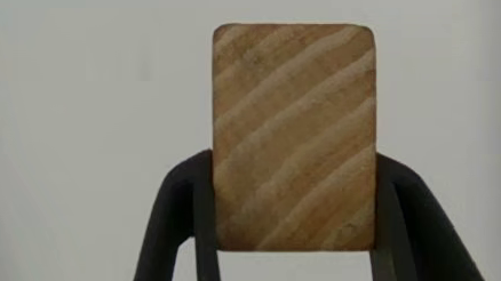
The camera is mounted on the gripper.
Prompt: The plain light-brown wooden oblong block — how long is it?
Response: 3.5cm

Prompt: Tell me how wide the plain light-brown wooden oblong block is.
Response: 2.5cm

